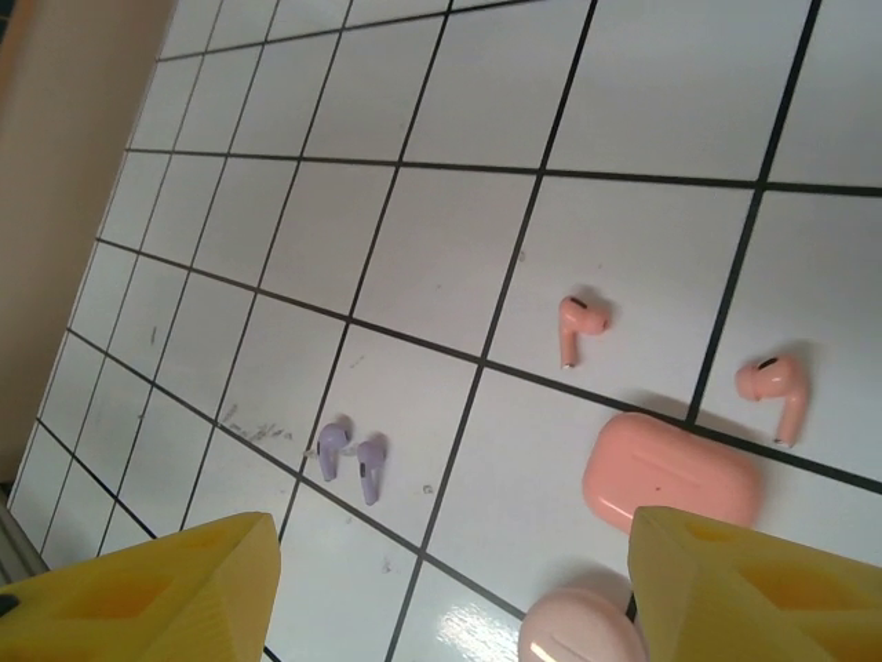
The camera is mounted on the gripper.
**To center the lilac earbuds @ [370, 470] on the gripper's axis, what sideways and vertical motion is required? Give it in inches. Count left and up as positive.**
1.6, -4.7

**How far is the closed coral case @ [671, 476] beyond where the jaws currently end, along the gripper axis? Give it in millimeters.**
83

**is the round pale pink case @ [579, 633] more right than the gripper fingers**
yes

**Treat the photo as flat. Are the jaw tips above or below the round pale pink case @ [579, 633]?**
above

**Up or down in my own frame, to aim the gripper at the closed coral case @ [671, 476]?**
down

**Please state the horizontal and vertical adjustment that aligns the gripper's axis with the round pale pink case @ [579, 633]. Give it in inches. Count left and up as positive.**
-2.0, -4.6

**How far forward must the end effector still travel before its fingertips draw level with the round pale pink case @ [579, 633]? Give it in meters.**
0.064

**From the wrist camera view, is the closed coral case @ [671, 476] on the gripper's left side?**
no

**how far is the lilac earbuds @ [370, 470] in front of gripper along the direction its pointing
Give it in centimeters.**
15.9

